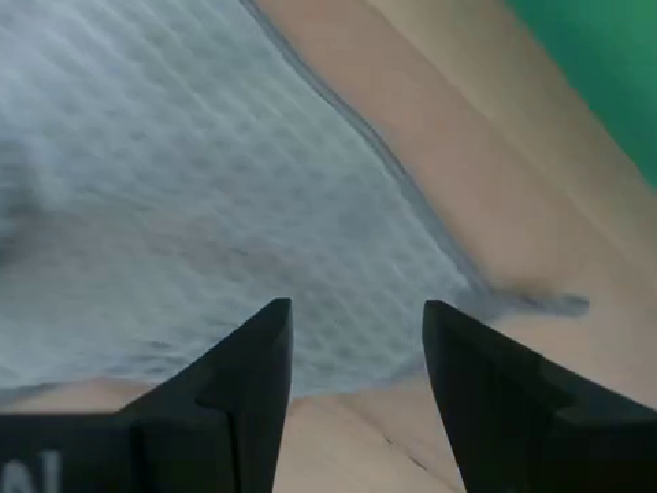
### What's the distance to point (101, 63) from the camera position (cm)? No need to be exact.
13

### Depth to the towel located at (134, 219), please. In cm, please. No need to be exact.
14

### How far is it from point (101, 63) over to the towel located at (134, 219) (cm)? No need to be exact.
5

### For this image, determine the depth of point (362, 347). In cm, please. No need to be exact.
15

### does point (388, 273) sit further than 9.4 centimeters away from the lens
Yes

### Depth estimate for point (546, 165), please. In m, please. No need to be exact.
0.14

